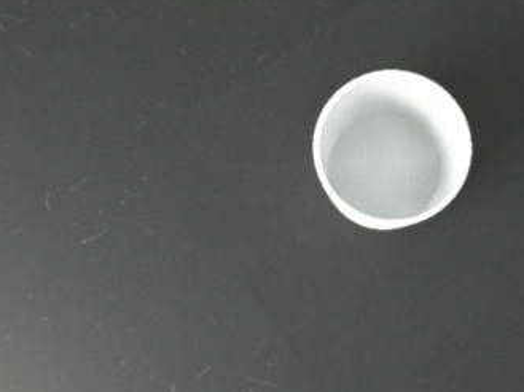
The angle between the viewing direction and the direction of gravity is 9 deg.
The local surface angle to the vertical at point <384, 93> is 3 deg.
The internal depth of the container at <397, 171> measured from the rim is 11 cm.
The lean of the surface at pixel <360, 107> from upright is 4 deg.
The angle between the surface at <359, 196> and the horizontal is 0 deg.
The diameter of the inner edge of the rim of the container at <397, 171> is 11 cm.
